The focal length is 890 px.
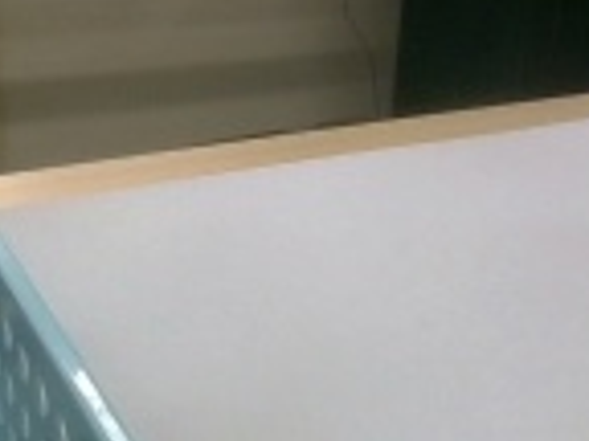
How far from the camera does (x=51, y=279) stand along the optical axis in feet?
1.264

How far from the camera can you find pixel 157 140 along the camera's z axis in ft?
5.661

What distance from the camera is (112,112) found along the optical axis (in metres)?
1.645

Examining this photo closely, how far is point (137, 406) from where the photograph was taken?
0.306 m

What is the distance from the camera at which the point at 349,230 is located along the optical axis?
449 millimetres

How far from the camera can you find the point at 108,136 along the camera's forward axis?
166.0cm

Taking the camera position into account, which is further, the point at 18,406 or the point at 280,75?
the point at 280,75

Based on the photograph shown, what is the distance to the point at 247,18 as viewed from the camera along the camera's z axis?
5.715 feet

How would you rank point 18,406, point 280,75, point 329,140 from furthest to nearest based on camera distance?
point 280,75 → point 329,140 → point 18,406

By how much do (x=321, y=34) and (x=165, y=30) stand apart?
359 mm

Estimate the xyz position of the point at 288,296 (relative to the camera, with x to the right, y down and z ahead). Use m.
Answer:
(-0.003, 0.033, 0.385)

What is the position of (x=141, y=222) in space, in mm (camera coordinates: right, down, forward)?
(-77, 1, 442)

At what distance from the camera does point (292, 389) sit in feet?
1.050

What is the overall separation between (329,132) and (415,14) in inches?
42.15

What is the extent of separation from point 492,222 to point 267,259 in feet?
0.420

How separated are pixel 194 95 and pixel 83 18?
279 mm

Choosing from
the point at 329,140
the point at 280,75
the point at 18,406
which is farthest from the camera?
the point at 280,75

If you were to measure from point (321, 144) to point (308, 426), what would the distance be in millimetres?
347

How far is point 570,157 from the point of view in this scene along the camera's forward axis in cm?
56.0

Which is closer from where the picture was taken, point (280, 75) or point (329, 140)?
point (329, 140)

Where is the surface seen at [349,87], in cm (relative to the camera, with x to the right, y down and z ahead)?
(11.8, -28.8, 195.2)

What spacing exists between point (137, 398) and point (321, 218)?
0.176 metres
